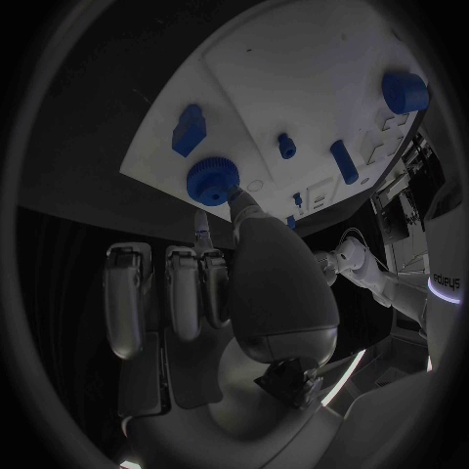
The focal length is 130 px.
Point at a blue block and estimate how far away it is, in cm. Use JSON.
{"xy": [191, 129], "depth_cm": 6.6}
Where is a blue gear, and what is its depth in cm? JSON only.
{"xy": [209, 181], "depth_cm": 12.6}
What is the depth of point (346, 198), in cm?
28.6
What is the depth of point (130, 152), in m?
0.089
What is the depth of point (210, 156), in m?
0.119
